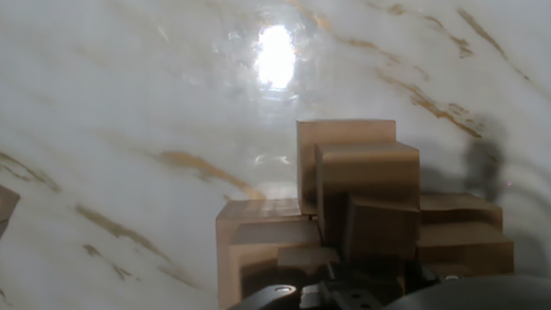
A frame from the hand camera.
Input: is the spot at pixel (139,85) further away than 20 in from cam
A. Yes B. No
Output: B
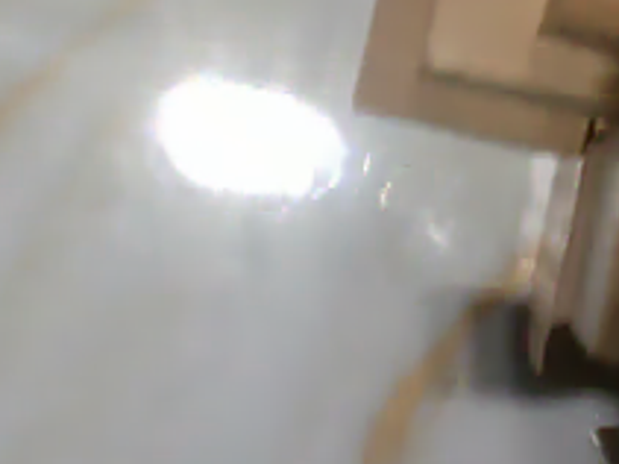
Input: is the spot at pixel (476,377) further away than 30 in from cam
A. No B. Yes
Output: A
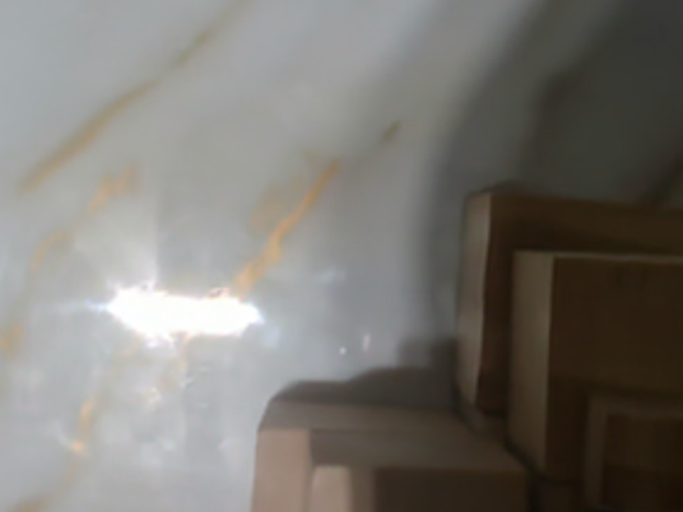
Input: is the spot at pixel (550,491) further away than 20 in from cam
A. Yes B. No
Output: B
